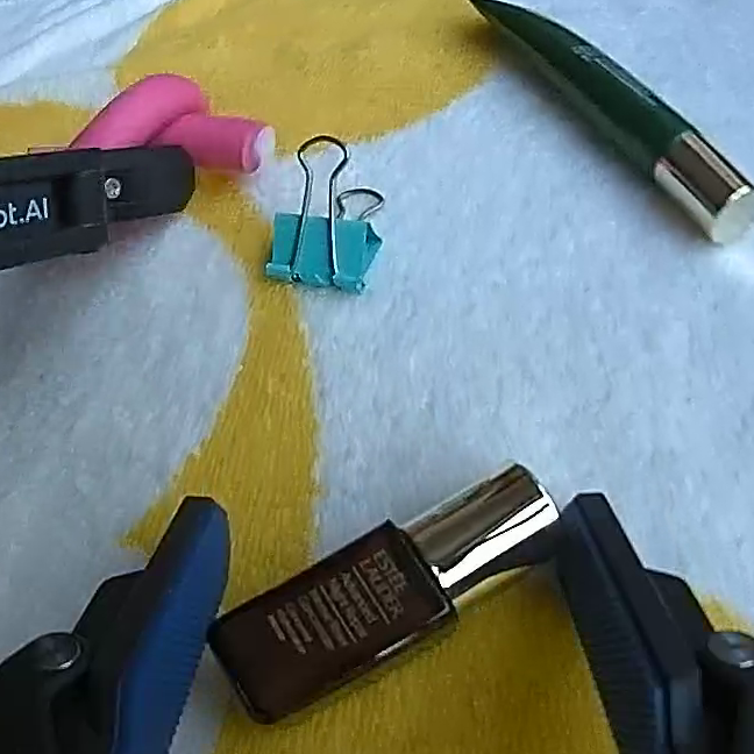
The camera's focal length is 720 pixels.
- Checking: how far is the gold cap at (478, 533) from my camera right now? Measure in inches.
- roughly 4.4 in
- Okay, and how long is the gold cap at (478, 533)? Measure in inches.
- roughly 0.9 in
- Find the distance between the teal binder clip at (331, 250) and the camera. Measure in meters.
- roughly 0.167 m
